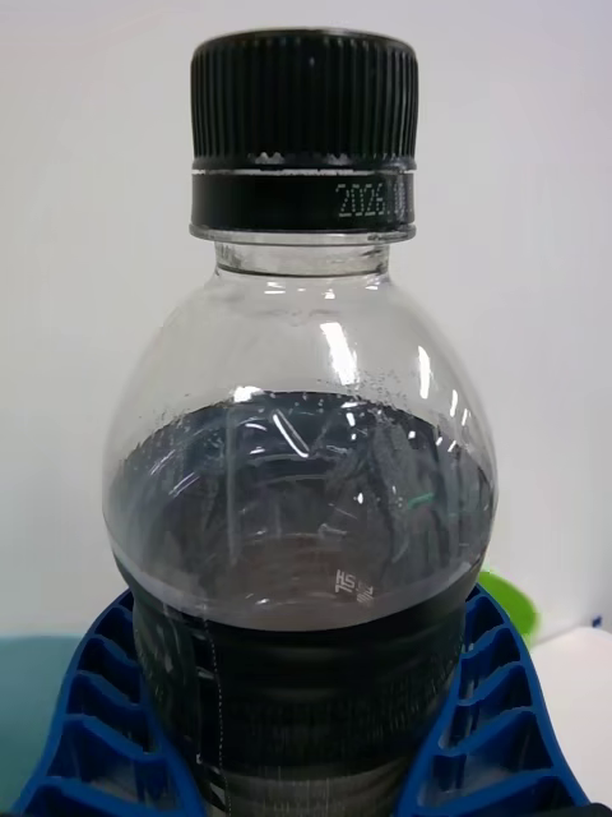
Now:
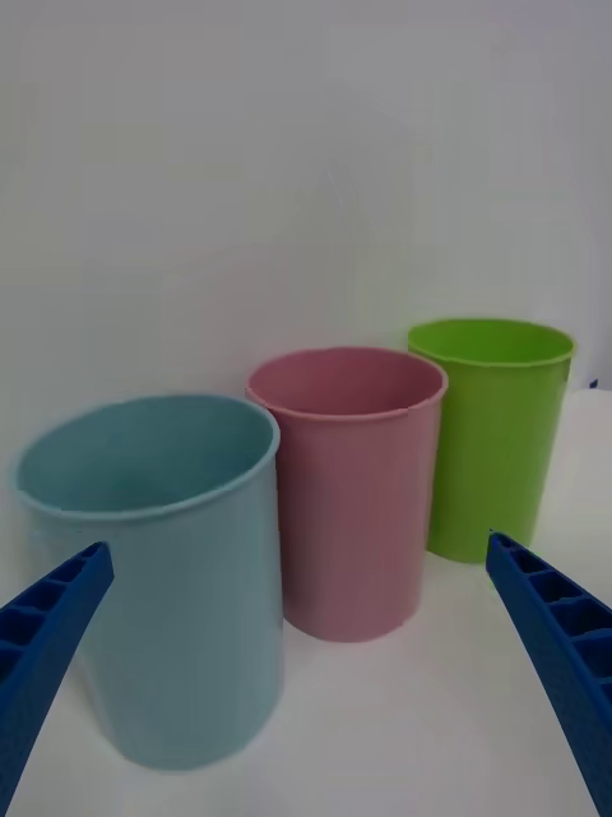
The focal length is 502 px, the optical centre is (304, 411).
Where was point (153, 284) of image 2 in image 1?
[76, 525]
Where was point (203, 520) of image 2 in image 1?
out of view
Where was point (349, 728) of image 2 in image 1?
out of view
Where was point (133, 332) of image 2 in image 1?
[43, 575]
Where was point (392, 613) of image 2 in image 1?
out of view
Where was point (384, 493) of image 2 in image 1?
out of view
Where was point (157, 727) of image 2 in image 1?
out of view
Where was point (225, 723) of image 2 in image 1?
out of view
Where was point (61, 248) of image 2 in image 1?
out of view
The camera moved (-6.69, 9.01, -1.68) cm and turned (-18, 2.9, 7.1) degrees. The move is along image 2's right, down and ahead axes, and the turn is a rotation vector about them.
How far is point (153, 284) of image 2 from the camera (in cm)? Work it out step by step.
In image 1: (76, 525)
Lens distortion: small
Without the rotation = (76, 525) rotated by (18, -2.9, -7.1) degrees = (58, 395)
Parallax in y = 395 − 284 = 111 px
Pixels from centre = 395 − 411 = -16 px
Depth = (focal length × move down − pixels from centre × move ahead) ÷ parallax = (502 × 9.01 − (-16) × (-1.68)) ÷ 111 = (4523.02 − 26.88) ÷ 111 = 4496.14 ÷ 111 = 40.5 cm
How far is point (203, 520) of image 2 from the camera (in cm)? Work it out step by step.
In image 1: out of view, so can't triangulate
Depth by eye ≈ 25.6 cm
